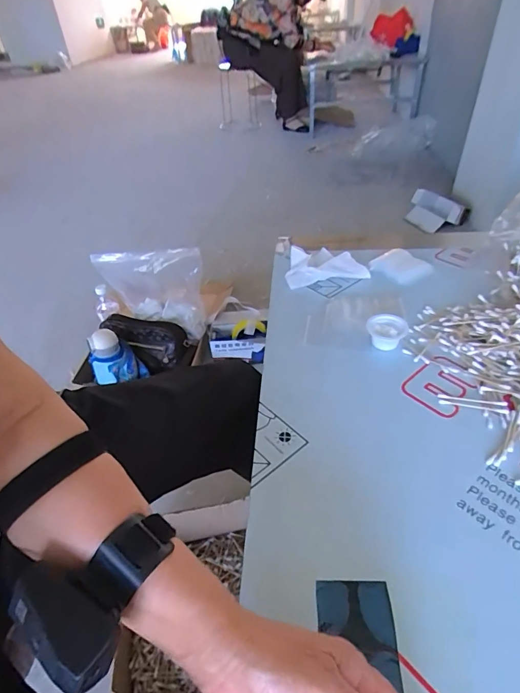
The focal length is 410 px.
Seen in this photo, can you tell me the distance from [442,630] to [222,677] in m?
0.187

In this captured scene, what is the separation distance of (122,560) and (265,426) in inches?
9.76

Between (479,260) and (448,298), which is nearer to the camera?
(448,298)

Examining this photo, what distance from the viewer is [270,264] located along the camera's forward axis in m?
1.748

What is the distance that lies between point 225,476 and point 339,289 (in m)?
0.400

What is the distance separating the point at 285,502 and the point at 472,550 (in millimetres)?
170

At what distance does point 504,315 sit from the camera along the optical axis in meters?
0.517

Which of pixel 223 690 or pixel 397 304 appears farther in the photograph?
pixel 397 304

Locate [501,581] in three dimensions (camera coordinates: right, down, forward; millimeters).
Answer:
(202, 196, 334)

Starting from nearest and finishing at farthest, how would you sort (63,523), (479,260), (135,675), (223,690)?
(223,690), (63,523), (135,675), (479,260)

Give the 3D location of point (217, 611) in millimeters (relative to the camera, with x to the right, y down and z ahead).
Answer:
(-25, 161, 245)

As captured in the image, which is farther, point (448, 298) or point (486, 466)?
point (448, 298)

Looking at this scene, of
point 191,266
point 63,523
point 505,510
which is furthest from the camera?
point 191,266

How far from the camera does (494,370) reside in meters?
0.495

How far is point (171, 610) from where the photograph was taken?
24.4 cm

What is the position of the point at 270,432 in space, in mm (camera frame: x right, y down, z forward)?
(13, 99, 467)

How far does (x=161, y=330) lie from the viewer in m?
1.093

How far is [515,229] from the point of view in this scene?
1.879 feet

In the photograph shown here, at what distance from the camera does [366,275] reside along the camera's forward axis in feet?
2.242

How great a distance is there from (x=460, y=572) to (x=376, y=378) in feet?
0.756

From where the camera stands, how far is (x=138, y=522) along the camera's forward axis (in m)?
0.266

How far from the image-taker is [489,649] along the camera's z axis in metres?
0.304

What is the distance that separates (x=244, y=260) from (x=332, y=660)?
175.0 centimetres
